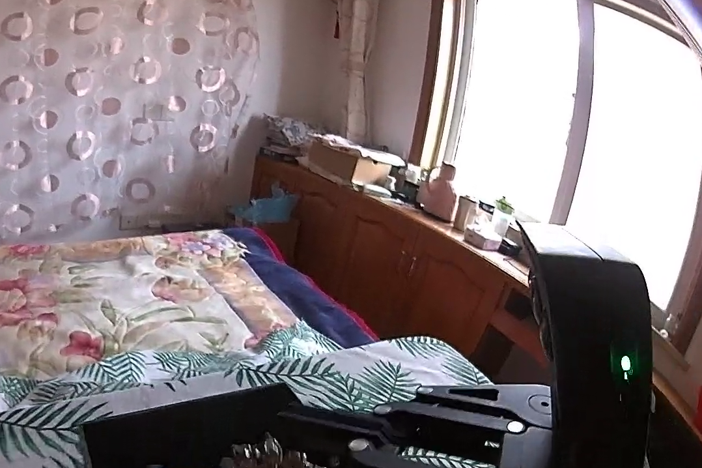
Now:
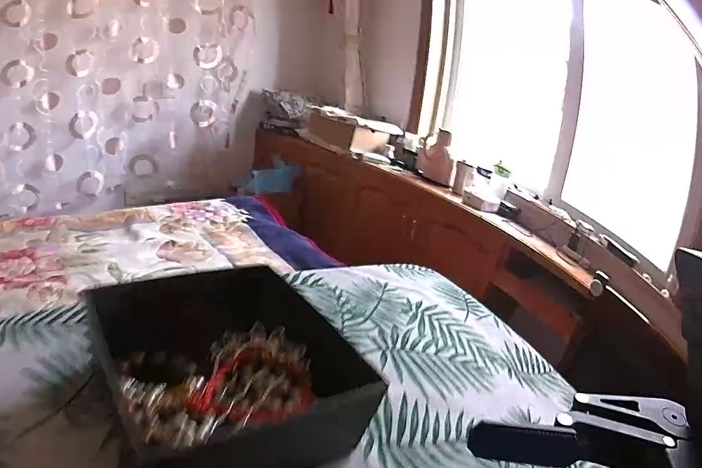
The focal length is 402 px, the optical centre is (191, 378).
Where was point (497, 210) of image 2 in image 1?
[498, 248]
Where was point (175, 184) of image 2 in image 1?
[171, 209]
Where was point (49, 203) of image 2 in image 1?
[43, 224]
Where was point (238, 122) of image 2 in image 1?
[238, 147]
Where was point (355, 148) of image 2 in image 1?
[357, 180]
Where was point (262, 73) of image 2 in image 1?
[264, 97]
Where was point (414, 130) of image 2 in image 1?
[417, 162]
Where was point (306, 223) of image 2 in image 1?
[301, 248]
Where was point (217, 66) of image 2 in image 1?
[219, 90]
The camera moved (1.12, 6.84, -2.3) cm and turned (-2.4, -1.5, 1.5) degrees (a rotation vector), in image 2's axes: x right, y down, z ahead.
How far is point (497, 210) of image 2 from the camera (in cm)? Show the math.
Match in image 1: (498, 248)
Lens distortion: too large to triangulate
Depth ≈ 106.5 cm
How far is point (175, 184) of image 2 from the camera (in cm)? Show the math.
Match in image 1: (171, 209)
Lens distortion: too large to triangulate
Depth ≈ 196.0 cm
